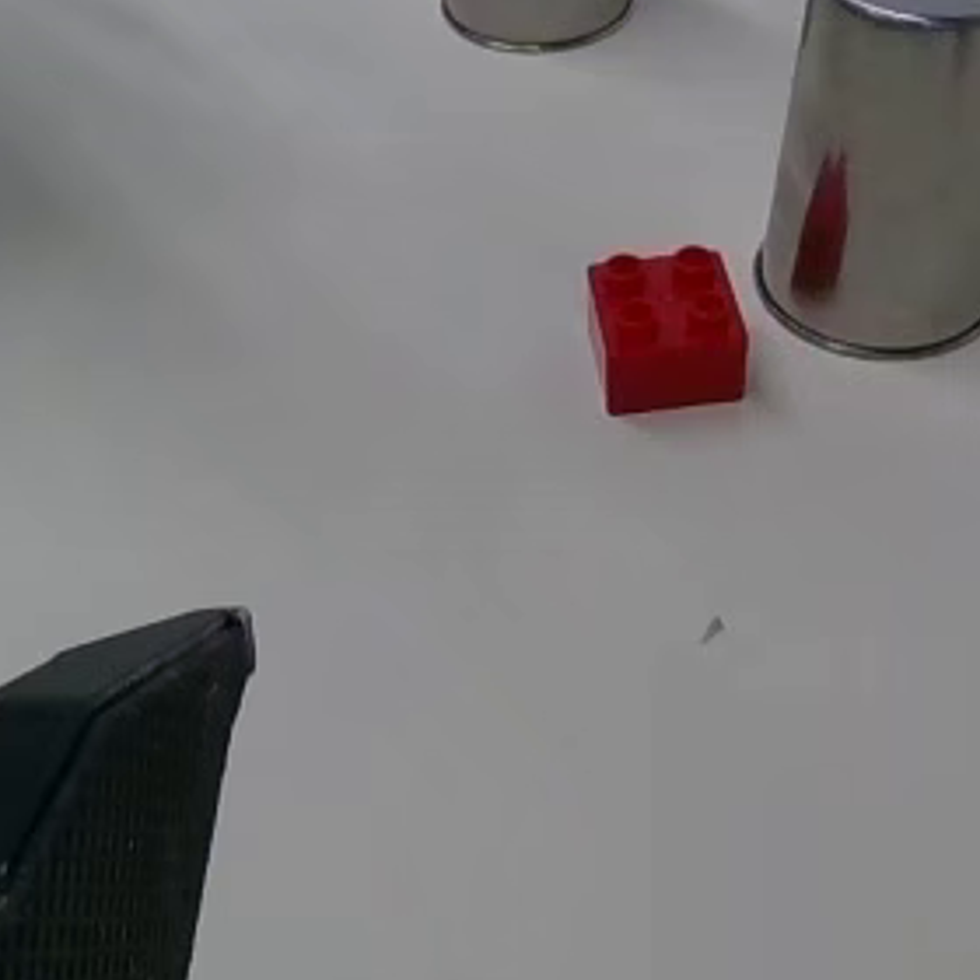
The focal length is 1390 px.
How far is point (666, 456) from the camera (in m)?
0.292
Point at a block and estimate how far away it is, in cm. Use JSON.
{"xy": [670, 330], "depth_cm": 29.2}
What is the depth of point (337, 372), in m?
0.311
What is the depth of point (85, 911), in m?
0.070
